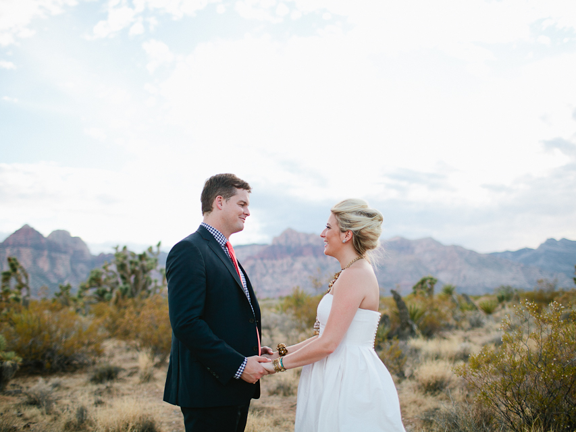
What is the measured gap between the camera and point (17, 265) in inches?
857

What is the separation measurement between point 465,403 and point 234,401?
4.13m

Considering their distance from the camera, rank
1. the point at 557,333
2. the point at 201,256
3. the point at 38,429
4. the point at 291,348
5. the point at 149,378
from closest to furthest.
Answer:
the point at 201,256
the point at 291,348
the point at 557,333
the point at 38,429
the point at 149,378

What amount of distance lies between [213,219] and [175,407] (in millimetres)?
4776

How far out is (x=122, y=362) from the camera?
8.88m

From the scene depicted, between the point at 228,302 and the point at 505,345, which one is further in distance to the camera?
the point at 505,345

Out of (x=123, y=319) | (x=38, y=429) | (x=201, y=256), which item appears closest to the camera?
(x=201, y=256)

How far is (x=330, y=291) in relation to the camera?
310cm

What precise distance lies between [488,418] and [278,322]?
8916 millimetres

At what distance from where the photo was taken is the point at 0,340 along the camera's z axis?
5.84 m

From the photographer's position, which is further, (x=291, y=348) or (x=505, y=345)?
(x=505, y=345)

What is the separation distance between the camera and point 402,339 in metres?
10.4

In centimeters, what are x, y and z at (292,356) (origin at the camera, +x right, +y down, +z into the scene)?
(3, 102, 256)

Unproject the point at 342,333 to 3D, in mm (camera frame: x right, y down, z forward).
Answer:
(384, 839, 2519)

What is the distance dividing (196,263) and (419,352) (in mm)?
7773

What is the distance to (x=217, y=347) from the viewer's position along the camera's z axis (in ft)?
7.60

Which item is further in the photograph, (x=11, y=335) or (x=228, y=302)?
(x=11, y=335)

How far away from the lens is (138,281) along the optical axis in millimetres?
18021

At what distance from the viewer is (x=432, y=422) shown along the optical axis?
4.84 metres

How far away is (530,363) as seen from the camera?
3.94 metres

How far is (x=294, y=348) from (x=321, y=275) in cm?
833

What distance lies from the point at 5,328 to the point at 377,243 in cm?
857

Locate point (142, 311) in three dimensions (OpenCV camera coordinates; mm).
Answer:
(-4027, 2648, 9679)
